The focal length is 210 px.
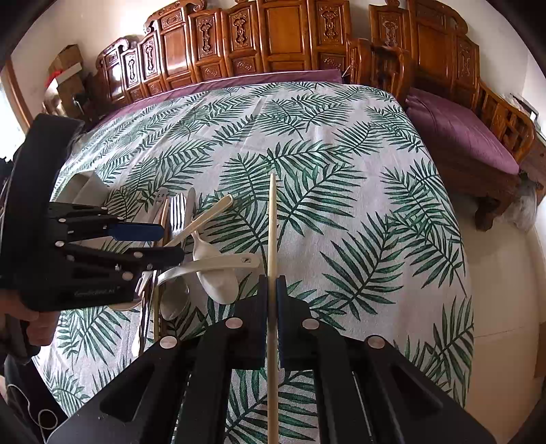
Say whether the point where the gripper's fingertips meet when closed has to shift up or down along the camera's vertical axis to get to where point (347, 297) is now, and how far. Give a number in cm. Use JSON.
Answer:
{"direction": "down", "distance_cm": 1.9}

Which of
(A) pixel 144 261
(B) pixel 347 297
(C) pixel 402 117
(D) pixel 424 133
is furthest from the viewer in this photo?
(D) pixel 424 133

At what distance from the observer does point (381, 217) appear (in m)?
0.20

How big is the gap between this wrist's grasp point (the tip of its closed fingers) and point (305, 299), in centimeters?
4.8

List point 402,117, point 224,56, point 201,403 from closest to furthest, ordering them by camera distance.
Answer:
point 201,403
point 402,117
point 224,56

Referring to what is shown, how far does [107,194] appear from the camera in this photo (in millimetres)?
290

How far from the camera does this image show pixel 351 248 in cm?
18.4

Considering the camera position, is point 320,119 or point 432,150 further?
point 432,150

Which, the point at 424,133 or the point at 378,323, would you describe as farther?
the point at 424,133

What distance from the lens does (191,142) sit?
1.081ft

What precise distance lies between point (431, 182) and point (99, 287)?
349 millimetres

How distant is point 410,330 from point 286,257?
0.430 ft

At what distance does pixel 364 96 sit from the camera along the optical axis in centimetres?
37.9

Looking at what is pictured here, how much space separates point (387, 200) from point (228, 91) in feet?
1.64

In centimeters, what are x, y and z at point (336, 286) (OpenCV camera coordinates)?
(5.4, 4.7, 16.6)

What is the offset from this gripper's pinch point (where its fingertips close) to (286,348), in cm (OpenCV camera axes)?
(0.4, 0.8, -5.8)

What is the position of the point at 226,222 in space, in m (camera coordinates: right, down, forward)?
(-0.048, -0.009, 0.219)

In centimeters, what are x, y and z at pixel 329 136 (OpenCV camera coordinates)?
(8.6, -14.1, 28.6)

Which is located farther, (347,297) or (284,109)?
(284,109)

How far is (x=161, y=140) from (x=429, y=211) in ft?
1.53

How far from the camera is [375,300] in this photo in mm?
155

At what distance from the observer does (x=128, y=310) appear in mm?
172

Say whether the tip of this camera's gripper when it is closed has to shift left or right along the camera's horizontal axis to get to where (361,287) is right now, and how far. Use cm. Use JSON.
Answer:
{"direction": "right", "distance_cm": 7.5}

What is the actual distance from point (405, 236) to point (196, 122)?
0.42 metres

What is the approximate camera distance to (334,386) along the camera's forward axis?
48mm

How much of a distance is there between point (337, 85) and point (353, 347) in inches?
21.58

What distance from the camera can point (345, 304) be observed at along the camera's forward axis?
157 millimetres
